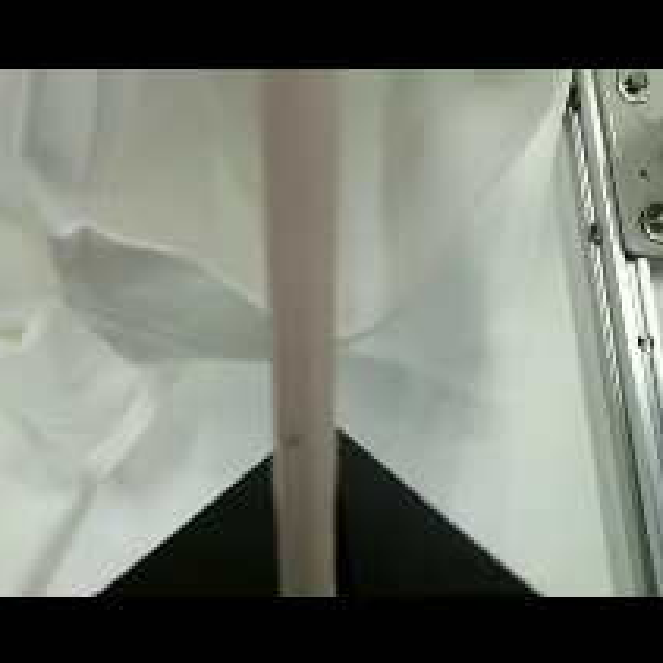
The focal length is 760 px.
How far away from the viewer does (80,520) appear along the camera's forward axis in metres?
0.242

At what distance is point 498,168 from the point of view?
0.333 m

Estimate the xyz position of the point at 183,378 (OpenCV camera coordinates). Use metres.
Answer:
(-0.052, 0.017, 0.266)

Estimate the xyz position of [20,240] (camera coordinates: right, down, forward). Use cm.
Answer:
(-10.4, -3.1, 24.9)

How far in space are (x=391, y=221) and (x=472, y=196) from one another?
0.145 feet

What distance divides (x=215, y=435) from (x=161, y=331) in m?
0.041

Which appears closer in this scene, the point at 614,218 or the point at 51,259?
the point at 51,259

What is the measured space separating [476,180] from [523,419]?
0.339 ft

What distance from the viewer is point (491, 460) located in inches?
12.11

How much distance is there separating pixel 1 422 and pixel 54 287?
48 millimetres

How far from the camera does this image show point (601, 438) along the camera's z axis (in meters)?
0.331

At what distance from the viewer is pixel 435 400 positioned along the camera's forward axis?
303 mm

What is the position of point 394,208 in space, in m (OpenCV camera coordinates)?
(0.025, -0.049, 0.306)

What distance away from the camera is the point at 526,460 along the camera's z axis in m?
0.314

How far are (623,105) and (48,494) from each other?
0.966ft

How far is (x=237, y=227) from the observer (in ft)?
0.917

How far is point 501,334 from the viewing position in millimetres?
322

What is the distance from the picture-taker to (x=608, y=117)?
0.350m

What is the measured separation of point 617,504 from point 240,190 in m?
0.206

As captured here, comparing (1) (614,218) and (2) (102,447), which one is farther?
(1) (614,218)

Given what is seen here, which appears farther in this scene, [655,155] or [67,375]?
[655,155]
